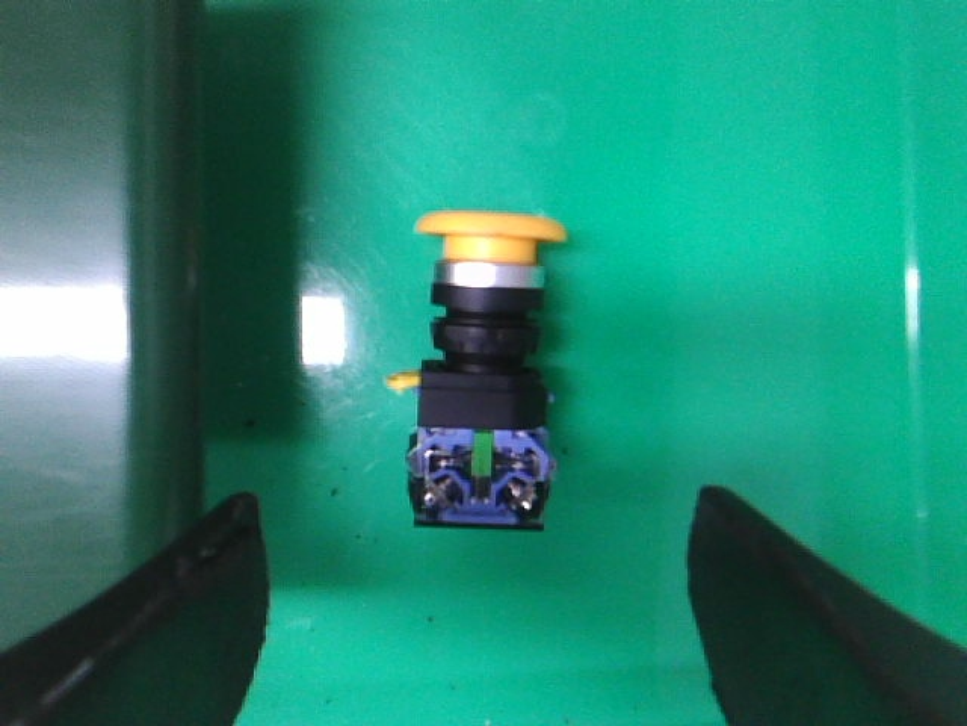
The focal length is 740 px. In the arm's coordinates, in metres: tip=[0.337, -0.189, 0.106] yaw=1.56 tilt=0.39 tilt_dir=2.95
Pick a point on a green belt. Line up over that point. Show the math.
Green belt: pixel (726, 227)
Where the gripper would land: (475, 480)
Error right in the image ≈ 0.079 m
Error up in the image ≈ 0.068 m
Image right, in the arm's axes = (cos(yaw), sin(yaw)) = (cos(1.56), sin(1.56)) = (0.011, 1.000)
Image up, in the arm's axes = (-sin(yaw), cos(yaw)) = (-1.000, 0.011)
Move = error right × image right + error up × image up = 0.079 × (0.011, 1.000) + 0.068 × (-1.000, 0.011) = (-0.067, 0.080) m
Goal = tip + move = (0.337, -0.189) + (-0.067, 0.080) = (0.270, -0.109) m
Length of the move = √((-0.067)² + 0.080²) = 0.104 m
Already lined up (within 0.02 m)? 0.104 ≥ 0.02, so no
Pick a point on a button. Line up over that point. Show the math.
Button: pixel (481, 397)
Where the gripper would land: (475, 480)
Error right in the image ≈ 0.002 m
Error up in the image ≈ 0.021 m
Image right, in the arm's axes = (cos(yaw), sin(yaw)) = (cos(1.56), sin(1.56)) = (0.011, 1.000)
Image up, in the arm's axes = (-sin(yaw), cos(yaw)) = (-1.000, 0.011)
Move = error right × image right + error up × image up = 0.002 × (0.011, 1.000) + 0.021 × (-1.000, 0.011) = (-0.021, 0.002) m
Goal = tip + move = (0.337, -0.189) + (-0.021, 0.002) = (0.316, -0.187) m
Length of the move = √((-0.021)² + 0.002²) = 0.021 m
Already lined up (within 0.02 m)? 0.021 ≥ 0.02, so no
